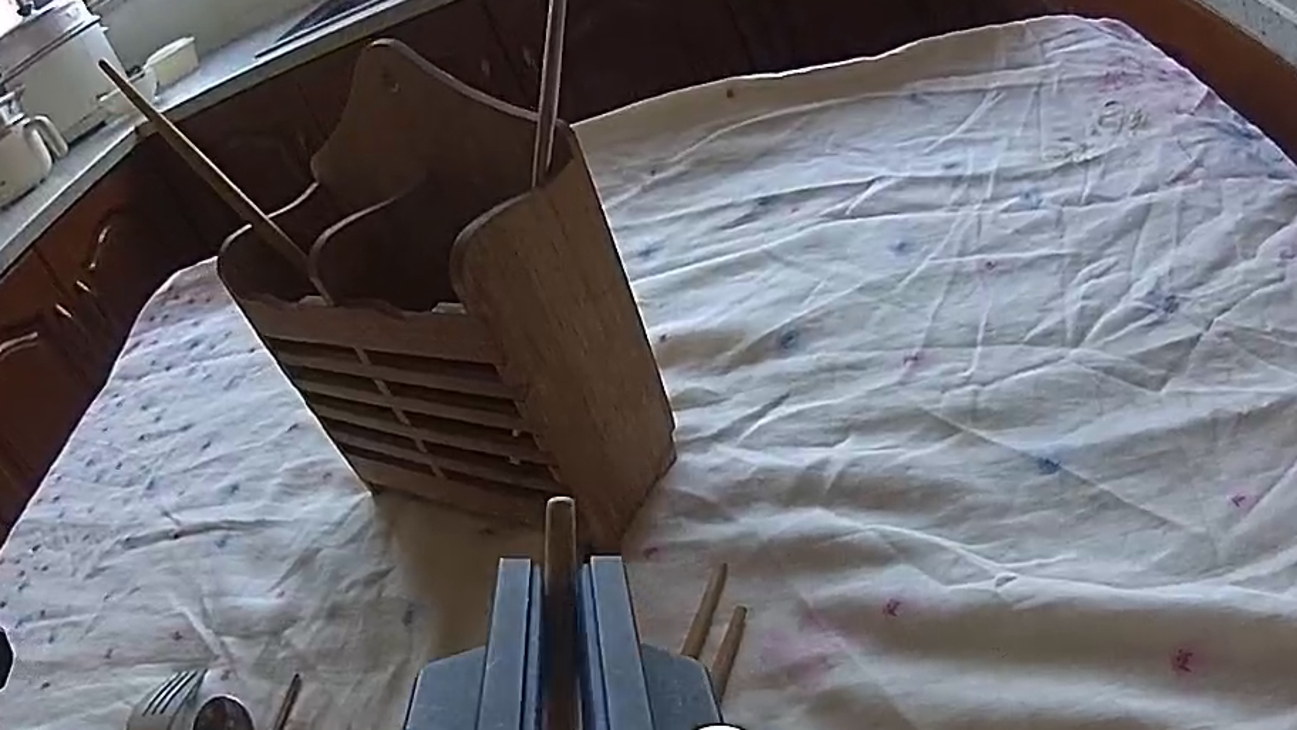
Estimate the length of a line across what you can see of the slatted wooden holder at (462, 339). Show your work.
Actual size ~ 19.4 cm
Opposite edges: (307, 191), (673, 454)
Size in the image = sqrt((673 - 307)**2 + (454 - 191)**2) = 451 px
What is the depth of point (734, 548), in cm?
30.2
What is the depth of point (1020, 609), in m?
0.231
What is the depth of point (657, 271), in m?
0.467
